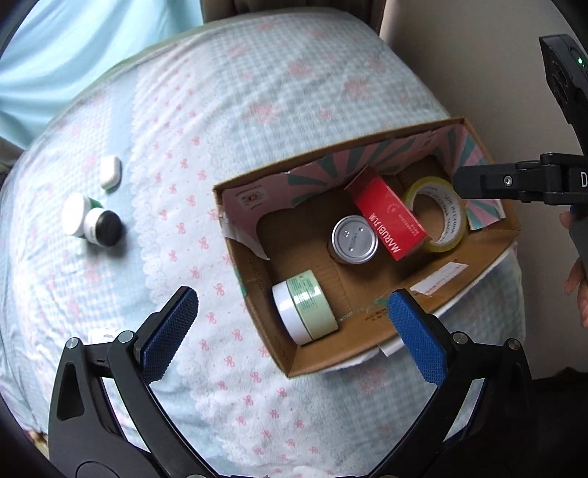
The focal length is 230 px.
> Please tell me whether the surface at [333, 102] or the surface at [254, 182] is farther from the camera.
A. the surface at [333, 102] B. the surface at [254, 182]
A. the surface at [333, 102]
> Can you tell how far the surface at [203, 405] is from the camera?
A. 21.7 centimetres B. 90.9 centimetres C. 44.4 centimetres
A. 21.7 centimetres
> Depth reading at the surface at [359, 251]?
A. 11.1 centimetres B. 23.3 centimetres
B. 23.3 centimetres
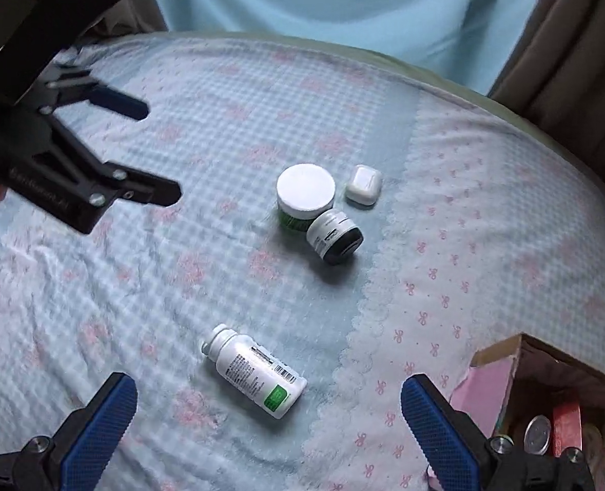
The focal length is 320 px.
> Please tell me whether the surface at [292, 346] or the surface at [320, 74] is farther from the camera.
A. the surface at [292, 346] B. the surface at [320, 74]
B. the surface at [320, 74]
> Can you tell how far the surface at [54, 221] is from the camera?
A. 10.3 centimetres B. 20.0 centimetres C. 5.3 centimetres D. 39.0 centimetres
D. 39.0 centimetres
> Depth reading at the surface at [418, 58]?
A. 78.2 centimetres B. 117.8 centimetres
A. 78.2 centimetres
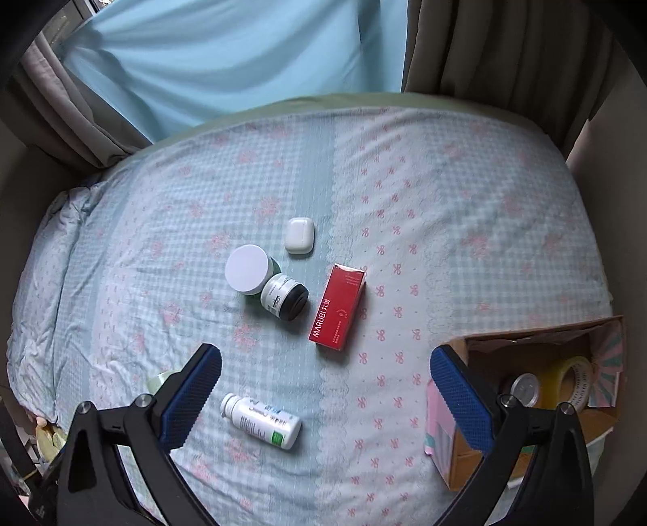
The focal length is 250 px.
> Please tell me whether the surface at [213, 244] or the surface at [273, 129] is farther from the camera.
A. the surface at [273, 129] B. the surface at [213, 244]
A. the surface at [273, 129]
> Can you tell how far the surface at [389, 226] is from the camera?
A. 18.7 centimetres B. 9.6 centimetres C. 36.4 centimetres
C. 36.4 centimetres
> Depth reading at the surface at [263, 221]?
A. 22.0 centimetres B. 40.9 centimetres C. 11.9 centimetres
B. 40.9 centimetres
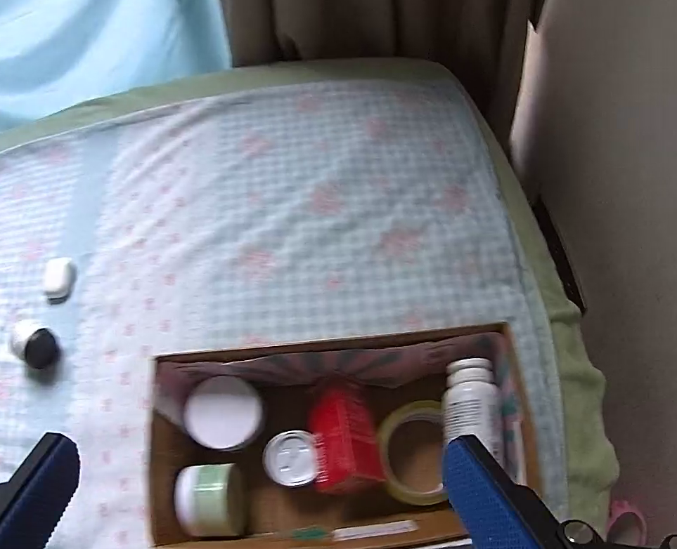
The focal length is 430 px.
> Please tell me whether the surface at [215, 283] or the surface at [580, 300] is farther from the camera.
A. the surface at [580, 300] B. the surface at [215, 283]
A. the surface at [580, 300]
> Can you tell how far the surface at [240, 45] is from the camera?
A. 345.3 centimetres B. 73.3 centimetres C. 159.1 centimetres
B. 73.3 centimetres
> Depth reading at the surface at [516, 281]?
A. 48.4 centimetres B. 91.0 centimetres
A. 48.4 centimetres
